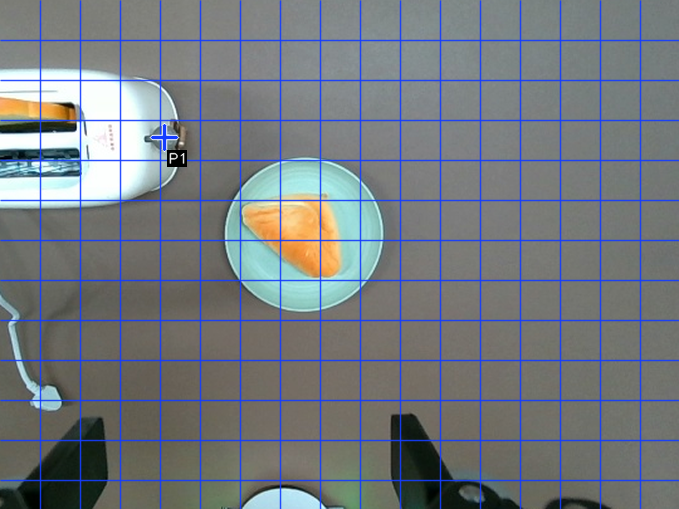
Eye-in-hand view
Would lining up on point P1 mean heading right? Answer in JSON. {"estimate": false}
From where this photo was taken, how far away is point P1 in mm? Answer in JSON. {"estimate_mm": 471}
